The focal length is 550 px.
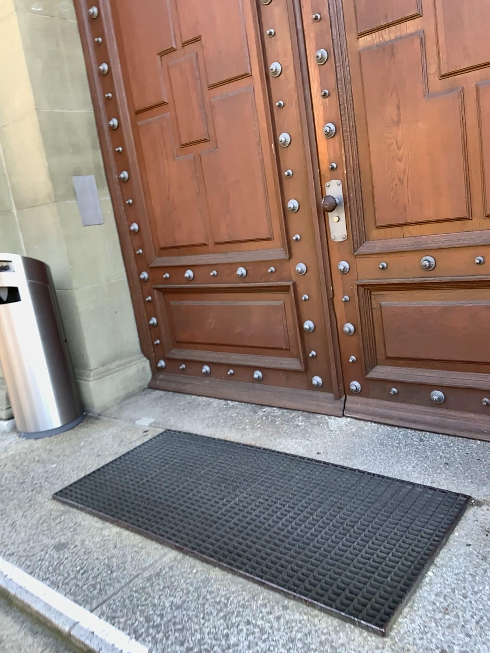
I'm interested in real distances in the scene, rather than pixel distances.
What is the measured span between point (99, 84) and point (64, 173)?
22.1 inches

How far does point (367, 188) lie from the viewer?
2.37 m

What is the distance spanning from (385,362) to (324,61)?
1.35 m

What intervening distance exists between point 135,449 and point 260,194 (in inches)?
55.4

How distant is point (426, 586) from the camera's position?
1.51 metres

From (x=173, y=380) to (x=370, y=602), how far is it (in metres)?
2.15

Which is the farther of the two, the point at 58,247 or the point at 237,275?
the point at 58,247

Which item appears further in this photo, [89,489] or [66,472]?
[66,472]

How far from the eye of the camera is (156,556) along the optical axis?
1.85 metres

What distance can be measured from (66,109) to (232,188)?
46.0 inches

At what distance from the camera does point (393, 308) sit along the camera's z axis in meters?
2.44

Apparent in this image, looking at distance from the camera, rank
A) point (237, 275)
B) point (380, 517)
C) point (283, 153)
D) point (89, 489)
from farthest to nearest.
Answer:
point (237, 275) > point (283, 153) > point (89, 489) > point (380, 517)

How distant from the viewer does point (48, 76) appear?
10.1ft

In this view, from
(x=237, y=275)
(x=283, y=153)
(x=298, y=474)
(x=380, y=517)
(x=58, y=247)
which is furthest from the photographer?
(x=58, y=247)

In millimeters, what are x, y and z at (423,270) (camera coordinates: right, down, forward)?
(755, -206, 2295)

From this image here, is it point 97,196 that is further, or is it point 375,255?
point 97,196

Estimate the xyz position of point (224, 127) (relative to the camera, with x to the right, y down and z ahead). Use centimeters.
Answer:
(-10, -97, 275)

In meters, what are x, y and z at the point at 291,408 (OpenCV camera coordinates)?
(0.24, 0.46, 2.82)

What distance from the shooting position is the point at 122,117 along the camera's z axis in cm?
319

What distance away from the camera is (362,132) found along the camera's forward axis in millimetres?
2312

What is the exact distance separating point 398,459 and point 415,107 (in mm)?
1395

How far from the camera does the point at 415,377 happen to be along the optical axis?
2.44 metres

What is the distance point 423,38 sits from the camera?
6.76 feet
